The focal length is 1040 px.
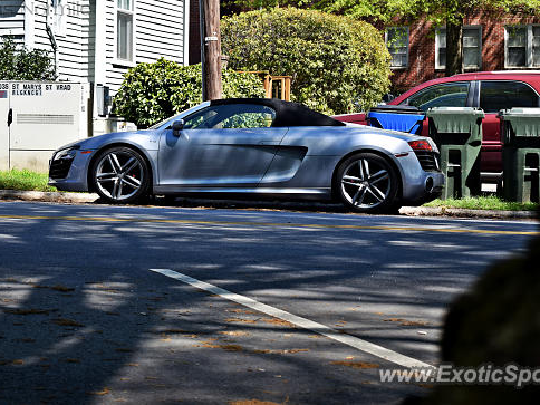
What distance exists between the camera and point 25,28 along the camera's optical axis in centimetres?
2245

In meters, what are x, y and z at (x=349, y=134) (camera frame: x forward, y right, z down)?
(13.51, 1.04, -0.89)

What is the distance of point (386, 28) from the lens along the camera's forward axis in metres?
36.8

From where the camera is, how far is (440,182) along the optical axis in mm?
13639

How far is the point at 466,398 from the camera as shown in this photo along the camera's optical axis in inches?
40.3

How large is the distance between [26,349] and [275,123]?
9.21 meters

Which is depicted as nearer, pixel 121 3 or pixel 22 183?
pixel 22 183

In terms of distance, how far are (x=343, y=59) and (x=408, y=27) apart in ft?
37.7

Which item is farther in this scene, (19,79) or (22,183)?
(19,79)

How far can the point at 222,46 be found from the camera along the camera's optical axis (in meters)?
30.5

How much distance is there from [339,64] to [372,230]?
21.1 meters

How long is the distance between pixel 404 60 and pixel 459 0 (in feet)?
27.1

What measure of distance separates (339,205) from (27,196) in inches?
178

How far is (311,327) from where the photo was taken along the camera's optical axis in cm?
561

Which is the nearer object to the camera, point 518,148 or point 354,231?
point 354,231

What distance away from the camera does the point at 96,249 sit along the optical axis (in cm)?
871

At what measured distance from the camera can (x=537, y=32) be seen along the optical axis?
40.6 meters

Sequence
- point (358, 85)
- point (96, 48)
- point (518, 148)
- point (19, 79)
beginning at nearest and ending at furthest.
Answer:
1. point (518, 148)
2. point (19, 79)
3. point (96, 48)
4. point (358, 85)

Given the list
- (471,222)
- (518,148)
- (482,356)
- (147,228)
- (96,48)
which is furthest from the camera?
(96,48)

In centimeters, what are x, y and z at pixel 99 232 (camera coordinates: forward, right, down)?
(992, -162, 29)

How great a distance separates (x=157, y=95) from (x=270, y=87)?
3.98 m

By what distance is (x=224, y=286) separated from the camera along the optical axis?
694cm

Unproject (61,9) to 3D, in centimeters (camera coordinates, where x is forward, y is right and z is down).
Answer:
(2328, -466, -432)
